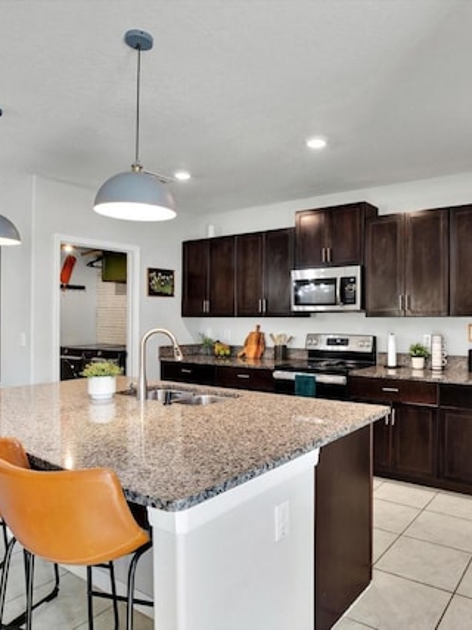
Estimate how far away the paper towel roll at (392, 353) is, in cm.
412.9
